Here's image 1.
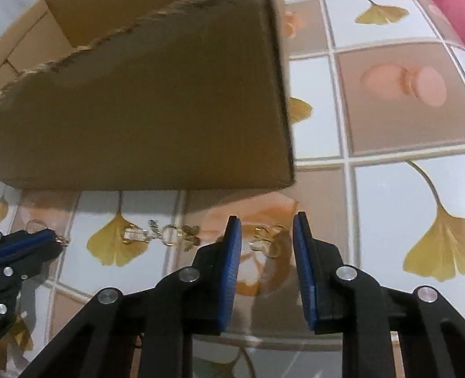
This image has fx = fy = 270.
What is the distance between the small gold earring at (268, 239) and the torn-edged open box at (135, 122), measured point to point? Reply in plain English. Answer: Straight line: 8.8cm.
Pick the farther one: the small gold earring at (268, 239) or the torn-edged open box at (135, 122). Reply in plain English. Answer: The farther one is the small gold earring.
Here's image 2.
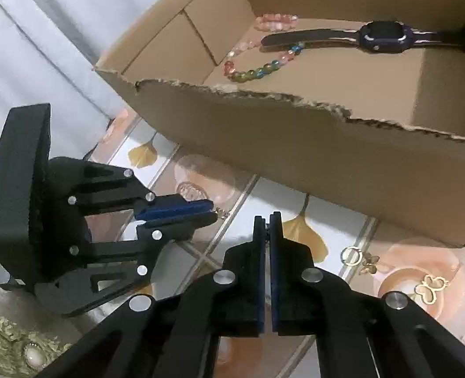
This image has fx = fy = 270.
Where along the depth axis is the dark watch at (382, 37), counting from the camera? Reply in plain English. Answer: Around 19.7cm.
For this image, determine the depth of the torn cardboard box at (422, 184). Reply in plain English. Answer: I'd say 8.9cm.
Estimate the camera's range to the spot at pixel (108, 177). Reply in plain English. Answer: The depth is 19.7cm.
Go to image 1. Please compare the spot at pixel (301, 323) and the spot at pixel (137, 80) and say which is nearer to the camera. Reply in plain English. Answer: The spot at pixel (137, 80), I think.
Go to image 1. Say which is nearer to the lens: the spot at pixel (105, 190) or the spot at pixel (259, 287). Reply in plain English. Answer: I'd say the spot at pixel (259, 287).
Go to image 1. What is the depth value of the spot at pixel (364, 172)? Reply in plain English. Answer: 13.9cm or so.
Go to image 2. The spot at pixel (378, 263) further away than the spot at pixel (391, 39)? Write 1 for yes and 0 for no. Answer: 0
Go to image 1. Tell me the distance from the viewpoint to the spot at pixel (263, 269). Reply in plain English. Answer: 13.6cm from the camera.
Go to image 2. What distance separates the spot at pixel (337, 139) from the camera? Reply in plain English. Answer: Its depth is about 9.5cm.
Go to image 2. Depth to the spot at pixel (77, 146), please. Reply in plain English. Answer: It's 123.0cm away.
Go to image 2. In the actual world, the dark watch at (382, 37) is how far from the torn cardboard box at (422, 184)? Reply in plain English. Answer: They're about 18.9cm apart.
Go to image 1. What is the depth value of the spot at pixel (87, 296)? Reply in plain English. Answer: Depth: 15.4cm.
